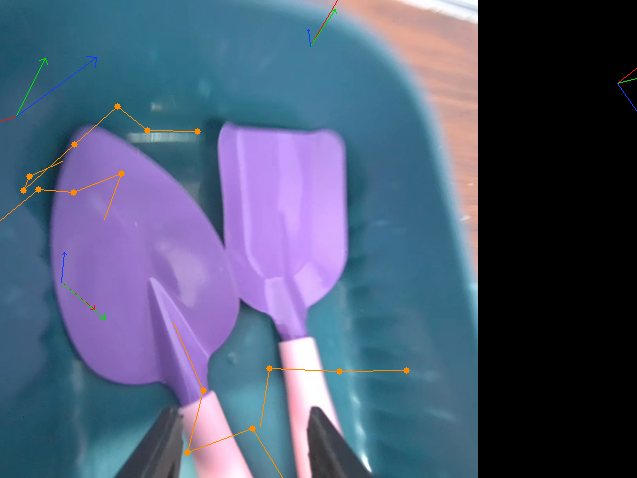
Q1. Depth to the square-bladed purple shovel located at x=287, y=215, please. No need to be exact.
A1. 13 centimetres

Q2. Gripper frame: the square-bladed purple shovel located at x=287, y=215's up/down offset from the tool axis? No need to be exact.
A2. up 5 centimetres

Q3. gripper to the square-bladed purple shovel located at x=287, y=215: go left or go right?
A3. right

